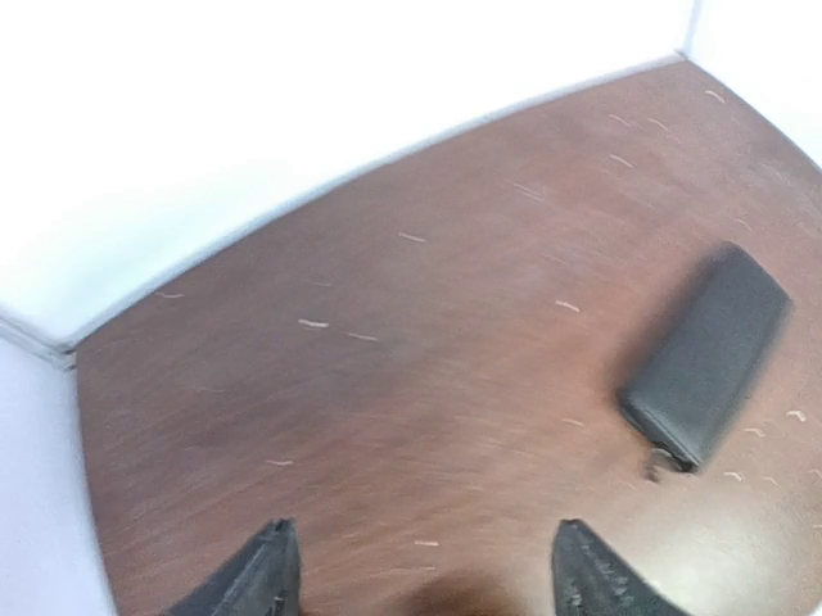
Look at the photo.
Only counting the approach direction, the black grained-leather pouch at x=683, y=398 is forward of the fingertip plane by 20.0 cm.
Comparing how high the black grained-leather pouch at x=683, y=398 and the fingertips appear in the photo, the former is higher.
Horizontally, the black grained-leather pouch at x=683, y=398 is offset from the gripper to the right.
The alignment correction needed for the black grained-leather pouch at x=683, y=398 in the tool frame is 21.9 cm to the right and 10.3 cm down.
